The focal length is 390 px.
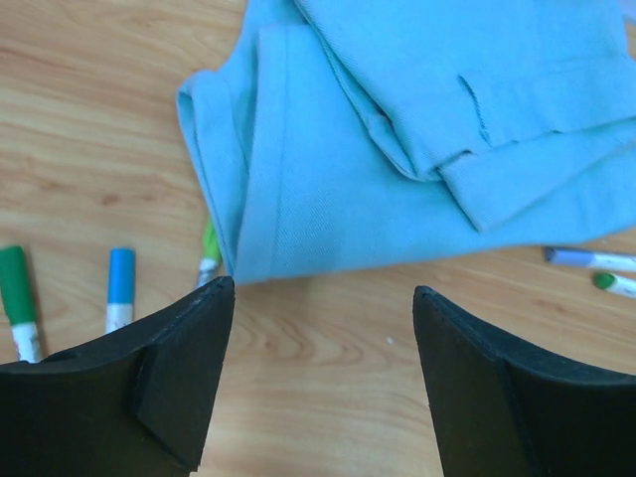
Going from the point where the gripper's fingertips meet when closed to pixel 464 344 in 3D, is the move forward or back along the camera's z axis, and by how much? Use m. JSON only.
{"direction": "back", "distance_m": 0.055}

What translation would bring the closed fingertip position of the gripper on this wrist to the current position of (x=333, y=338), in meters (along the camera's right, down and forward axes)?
(0.006, 0.040, 0.085)

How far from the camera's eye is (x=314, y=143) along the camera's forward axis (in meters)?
0.23

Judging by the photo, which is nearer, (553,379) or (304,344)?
(553,379)

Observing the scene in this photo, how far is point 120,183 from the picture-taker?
0.23 metres

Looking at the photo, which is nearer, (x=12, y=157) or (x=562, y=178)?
(x=12, y=157)

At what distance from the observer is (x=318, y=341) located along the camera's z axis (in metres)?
0.23

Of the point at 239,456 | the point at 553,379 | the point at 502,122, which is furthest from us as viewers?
the point at 502,122

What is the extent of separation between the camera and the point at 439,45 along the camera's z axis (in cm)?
24.7

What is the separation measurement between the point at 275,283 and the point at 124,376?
0.16 metres

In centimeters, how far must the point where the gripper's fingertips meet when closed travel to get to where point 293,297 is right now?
8.9

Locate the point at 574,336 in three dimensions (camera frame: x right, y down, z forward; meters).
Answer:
(0.173, 0.065, 0.265)

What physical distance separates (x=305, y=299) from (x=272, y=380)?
50mm

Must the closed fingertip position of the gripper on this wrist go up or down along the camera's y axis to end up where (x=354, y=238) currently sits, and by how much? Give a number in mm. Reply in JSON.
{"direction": "up", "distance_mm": 21}

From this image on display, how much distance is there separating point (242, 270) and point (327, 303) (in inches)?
2.31

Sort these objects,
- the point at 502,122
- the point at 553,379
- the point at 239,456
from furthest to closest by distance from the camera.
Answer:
the point at 502,122 → the point at 239,456 → the point at 553,379

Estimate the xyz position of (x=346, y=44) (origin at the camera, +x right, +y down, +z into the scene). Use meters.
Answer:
(0.013, -0.119, 0.232)

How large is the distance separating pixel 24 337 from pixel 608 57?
392 millimetres

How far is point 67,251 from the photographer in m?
0.22

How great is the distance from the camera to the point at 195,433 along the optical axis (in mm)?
110

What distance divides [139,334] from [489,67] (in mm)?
259

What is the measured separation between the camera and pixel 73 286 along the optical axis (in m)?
0.21

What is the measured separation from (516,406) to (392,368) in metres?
0.17

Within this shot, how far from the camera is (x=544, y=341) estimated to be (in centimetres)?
26.0

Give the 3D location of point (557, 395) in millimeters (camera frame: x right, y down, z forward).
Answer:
(34, 22, 56)

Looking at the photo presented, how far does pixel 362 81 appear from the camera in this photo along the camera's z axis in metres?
0.23

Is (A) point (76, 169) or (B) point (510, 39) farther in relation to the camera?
(B) point (510, 39)
